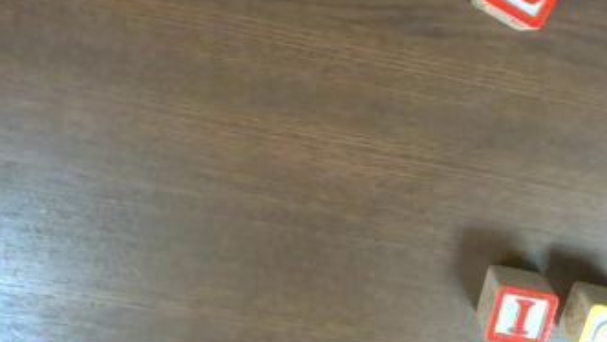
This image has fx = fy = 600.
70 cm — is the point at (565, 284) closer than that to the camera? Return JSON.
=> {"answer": true}
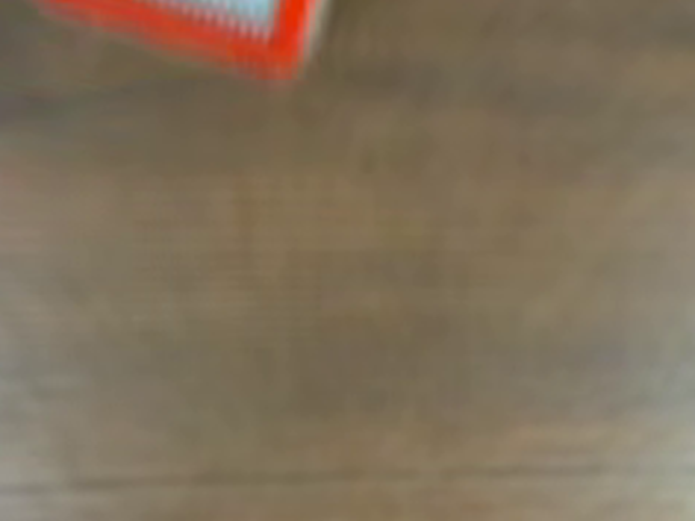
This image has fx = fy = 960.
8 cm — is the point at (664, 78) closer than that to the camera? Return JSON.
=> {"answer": false}
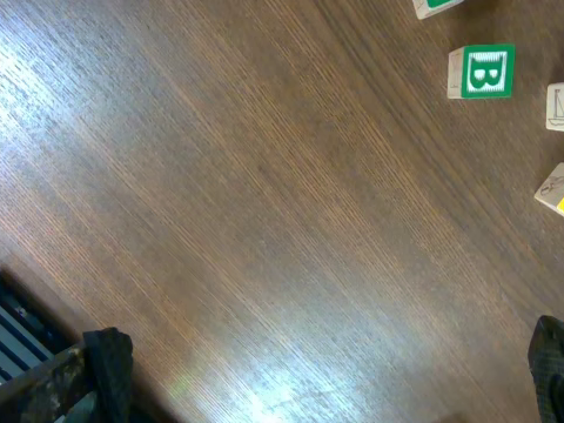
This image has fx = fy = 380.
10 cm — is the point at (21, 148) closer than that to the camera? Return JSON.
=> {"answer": false}
